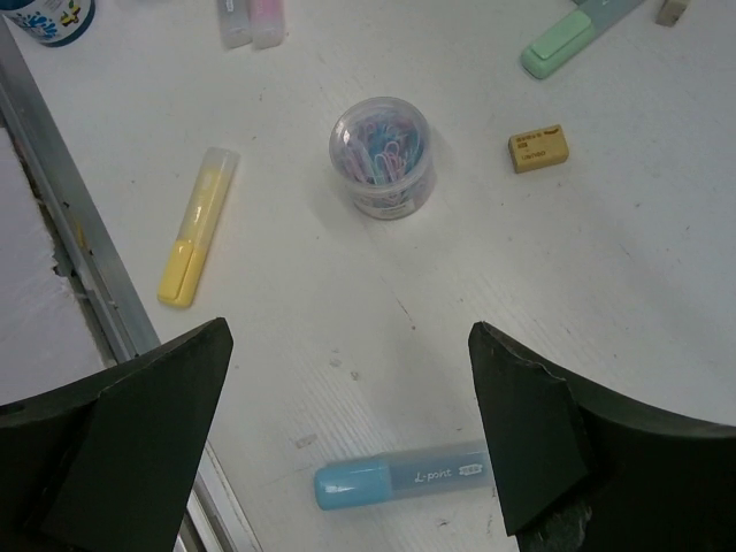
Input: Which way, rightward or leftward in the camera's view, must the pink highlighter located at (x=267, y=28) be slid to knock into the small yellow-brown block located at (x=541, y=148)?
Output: Rightward.
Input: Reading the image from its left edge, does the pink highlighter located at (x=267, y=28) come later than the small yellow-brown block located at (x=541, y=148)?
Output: No.
